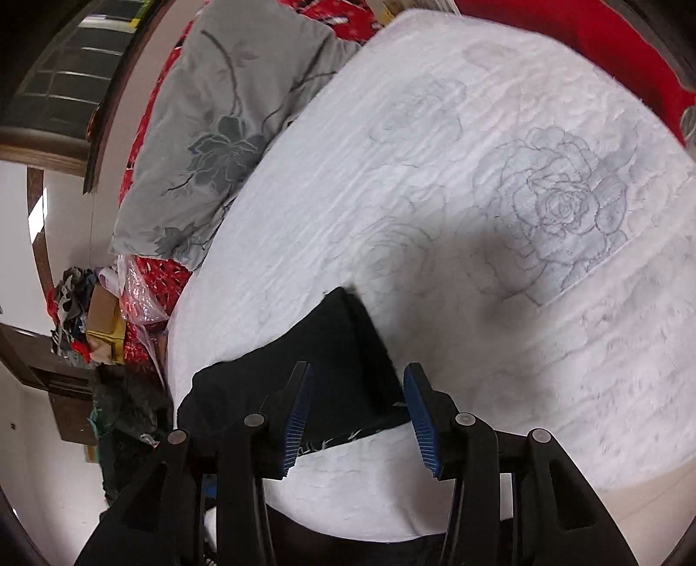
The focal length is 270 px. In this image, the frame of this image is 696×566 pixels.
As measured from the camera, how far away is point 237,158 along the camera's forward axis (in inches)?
16.15

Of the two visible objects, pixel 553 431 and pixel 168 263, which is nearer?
pixel 553 431

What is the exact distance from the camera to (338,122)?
0.27m

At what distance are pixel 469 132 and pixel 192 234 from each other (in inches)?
23.68

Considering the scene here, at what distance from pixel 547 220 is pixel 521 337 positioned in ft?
0.21

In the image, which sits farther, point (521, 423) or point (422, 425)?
point (521, 423)

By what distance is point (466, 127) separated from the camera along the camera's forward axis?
153mm

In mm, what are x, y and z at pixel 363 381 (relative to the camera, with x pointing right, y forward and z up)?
(6, 174, -55)

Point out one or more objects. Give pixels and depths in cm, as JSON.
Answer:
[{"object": "pants", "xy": [330, 361], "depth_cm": 19.7}, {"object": "grey floral pillow", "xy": [217, 117], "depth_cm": 32.1}]

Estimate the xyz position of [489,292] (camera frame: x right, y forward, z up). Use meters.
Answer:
(0.075, 0.135, 0.004)

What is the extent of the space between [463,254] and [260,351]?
22.2 cm

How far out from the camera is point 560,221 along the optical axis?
10.8 centimetres

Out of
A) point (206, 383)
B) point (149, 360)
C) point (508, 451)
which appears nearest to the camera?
point (508, 451)

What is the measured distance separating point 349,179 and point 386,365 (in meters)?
0.17

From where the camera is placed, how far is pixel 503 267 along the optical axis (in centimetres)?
13.1

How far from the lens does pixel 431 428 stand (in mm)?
75

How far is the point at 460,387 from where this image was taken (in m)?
0.14

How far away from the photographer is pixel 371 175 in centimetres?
21.2
